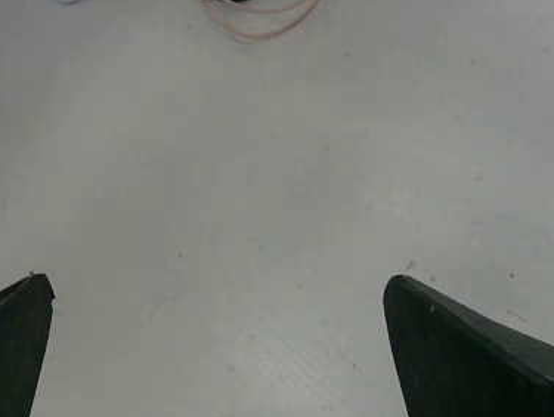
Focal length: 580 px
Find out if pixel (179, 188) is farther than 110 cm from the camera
No.
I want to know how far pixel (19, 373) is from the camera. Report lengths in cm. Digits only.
12.2
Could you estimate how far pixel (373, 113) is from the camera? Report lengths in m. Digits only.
0.397
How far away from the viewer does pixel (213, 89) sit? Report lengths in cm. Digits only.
46.9
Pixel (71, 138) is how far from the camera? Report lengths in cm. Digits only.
53.4
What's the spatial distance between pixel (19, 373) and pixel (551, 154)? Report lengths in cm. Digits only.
30.7
